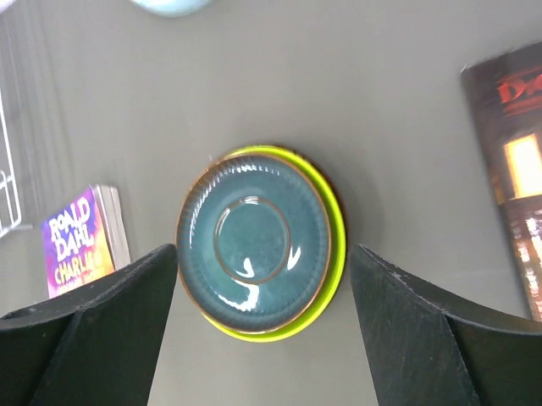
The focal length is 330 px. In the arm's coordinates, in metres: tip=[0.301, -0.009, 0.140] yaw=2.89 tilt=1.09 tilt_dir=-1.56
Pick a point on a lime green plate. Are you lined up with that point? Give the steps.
Lime green plate: at (330, 287)
Going straight down, the gripper lands at: (324, 253)
Gap right in the picture ~ 0.004 m
Gap up in the picture ~ -0.024 m
Picture right, in the arm's axes = (cos(yaw), sin(yaw)) = (cos(2.89), sin(2.89)) = (-0.969, 0.249)
Picture up, in the arm's axes = (-sin(yaw), cos(yaw)) = (-0.249, -0.969)
Move = gap right * picture right + gap up * picture up = 0.004 * (-0.969, 0.249) + (-0.024) * (-0.249, -0.969) = (0.002, 0.024) m
New position = tip + move = (0.301, -0.009) + (0.002, 0.024) = (0.303, 0.015) m
Distance to move = sqrt(0.002**2 + 0.024**2) = 0.024 m
Lined up (within 0.02 m)? 0.024 >= 0.02, so no
